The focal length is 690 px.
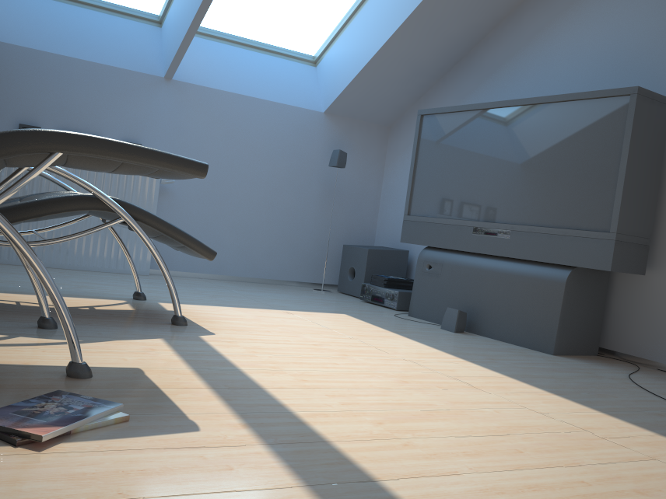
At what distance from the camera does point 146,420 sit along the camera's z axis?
1694 millimetres

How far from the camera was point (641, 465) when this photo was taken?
1.87 meters

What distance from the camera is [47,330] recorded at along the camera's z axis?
263 cm

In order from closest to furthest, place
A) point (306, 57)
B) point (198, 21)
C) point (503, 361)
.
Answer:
point (503, 361)
point (198, 21)
point (306, 57)

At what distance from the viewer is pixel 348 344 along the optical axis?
323 centimetres

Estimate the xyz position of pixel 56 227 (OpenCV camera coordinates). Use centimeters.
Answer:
(-142, -11, 352)

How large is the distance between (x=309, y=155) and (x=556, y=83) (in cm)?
213

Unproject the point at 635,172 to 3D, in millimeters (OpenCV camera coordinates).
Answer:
(1561, -395, 3608)

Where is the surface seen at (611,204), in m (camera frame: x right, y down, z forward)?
(1.45, -0.23, 3.63)

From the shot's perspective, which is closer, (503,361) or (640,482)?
(640,482)

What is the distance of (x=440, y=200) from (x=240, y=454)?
11.1 feet

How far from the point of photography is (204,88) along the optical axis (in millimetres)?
5377

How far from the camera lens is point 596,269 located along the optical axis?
3643 millimetres

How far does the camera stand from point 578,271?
3.81 metres

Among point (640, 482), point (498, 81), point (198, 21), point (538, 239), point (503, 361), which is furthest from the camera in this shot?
point (498, 81)

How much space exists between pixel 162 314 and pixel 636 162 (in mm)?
2541

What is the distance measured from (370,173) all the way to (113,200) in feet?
11.5

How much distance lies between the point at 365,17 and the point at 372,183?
1.44m

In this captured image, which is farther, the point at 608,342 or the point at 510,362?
the point at 608,342

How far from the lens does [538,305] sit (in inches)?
153

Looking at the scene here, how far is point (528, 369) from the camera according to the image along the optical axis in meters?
3.20

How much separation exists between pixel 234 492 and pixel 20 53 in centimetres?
433

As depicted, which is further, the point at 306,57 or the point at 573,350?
the point at 306,57
